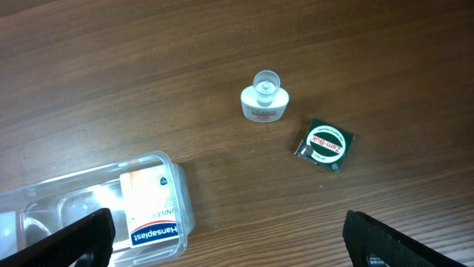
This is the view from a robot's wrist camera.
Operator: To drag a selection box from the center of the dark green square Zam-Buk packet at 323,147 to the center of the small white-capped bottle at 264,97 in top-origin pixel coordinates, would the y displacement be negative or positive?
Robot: negative
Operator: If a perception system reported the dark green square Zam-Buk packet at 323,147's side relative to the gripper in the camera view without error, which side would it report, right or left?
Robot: right
